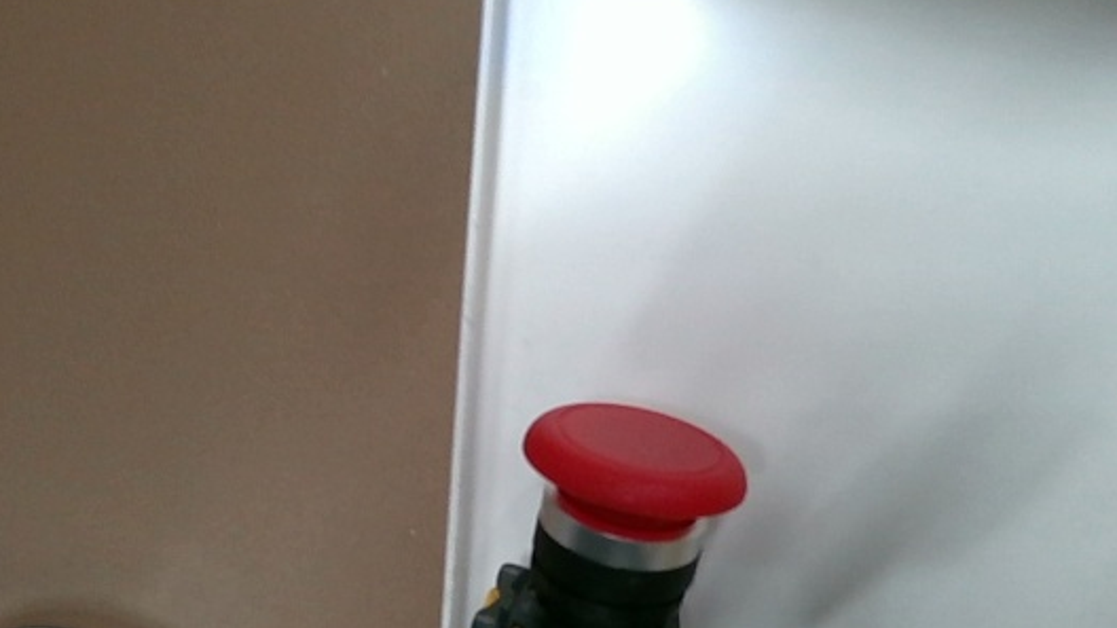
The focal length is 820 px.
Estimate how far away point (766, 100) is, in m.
0.23
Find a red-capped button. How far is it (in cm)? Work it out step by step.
Location: (635, 474)
Opposite edges: (525, 445), (741, 499)
Apparent size = sqrt((741 - 525)^2 + (499 - 445)^2) = 223 px
Real size: about 4.3 cm
Depth = focal length * real size / apparent size = 820 * 4.3 / 223 = 15.8 cm
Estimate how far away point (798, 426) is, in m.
0.25
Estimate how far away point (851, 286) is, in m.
0.24
